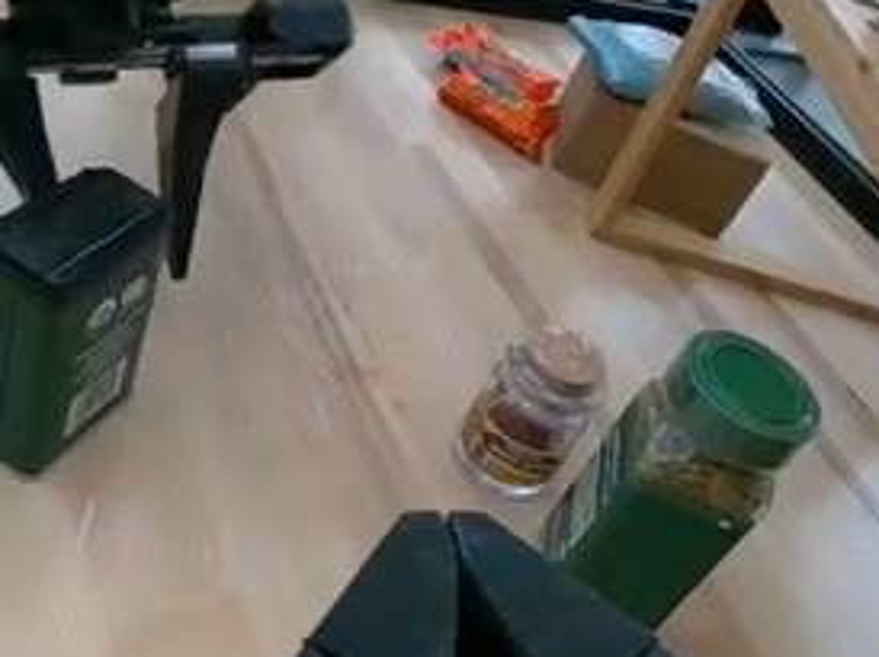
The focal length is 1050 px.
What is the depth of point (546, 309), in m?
0.486
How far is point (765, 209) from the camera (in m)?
0.637
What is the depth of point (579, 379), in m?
0.361
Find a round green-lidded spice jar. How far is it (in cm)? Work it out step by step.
Pixel: (668, 495)
Edge pixels: (616, 422), (756, 524)
Size in the image = sqrt((756 - 616)^2 + (524 - 422)^2) = 173 px
Real size: about 5.1 cm
Depth = focal length * real size / size in the image = 1050 * 5.1 / 173 = 31.0 cm
